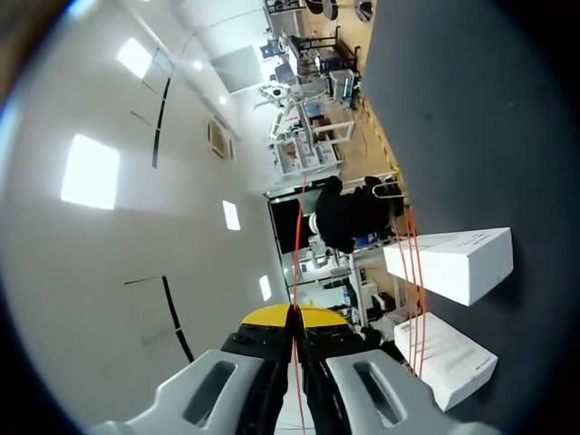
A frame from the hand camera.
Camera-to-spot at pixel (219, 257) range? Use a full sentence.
The spot at pixel (219, 257) lies at roughly 3.0 metres from the camera.
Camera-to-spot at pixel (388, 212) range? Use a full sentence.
The spot at pixel (388, 212) lies at roughly 1.3 metres from the camera.
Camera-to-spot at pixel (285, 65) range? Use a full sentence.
The spot at pixel (285, 65) lies at roughly 1.7 metres from the camera.
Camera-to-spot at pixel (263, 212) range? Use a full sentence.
The spot at pixel (263, 212) lies at roughly 6.0 metres from the camera.
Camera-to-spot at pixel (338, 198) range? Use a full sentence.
The spot at pixel (338, 198) lies at roughly 1.4 metres from the camera.
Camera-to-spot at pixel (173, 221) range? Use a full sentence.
The spot at pixel (173, 221) lies at roughly 2.0 metres from the camera.
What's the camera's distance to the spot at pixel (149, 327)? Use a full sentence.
The depth at the spot at pixel (149, 327) is 1.2 metres.
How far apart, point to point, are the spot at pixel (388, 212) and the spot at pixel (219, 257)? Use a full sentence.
The real-world distance between the spot at pixel (388, 212) and the spot at pixel (219, 257) is approximately 2.6 metres.
